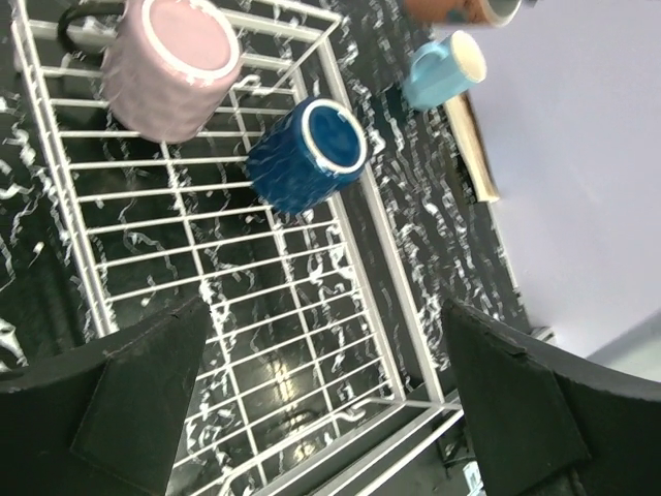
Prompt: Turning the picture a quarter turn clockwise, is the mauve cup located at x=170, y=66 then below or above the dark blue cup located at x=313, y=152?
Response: above

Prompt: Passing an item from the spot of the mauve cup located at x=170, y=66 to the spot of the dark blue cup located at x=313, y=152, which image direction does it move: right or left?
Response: right

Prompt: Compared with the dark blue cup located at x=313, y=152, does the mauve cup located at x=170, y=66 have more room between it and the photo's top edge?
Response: no

